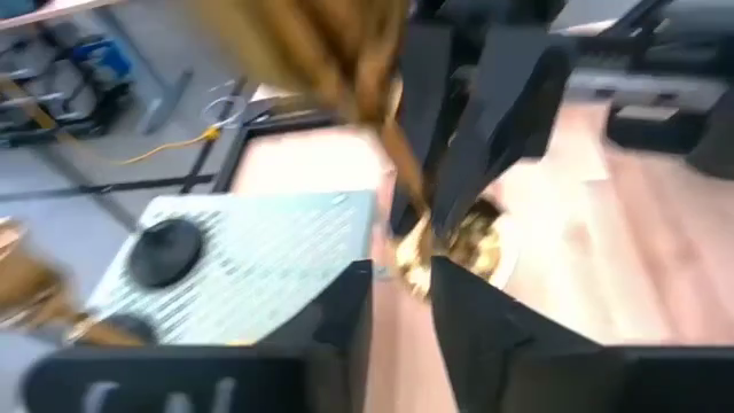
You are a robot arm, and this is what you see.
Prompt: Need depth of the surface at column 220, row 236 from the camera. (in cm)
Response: Approx. 30.9 centimeters

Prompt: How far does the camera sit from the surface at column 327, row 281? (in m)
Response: Approx. 0.261 meters

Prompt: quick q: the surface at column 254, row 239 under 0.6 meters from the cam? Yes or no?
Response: Yes

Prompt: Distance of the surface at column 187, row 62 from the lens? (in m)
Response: Approx. 2.940 meters

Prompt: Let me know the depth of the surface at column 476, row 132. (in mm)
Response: Approx. 125 millimeters

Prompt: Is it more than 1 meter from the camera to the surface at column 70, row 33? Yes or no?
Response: Yes

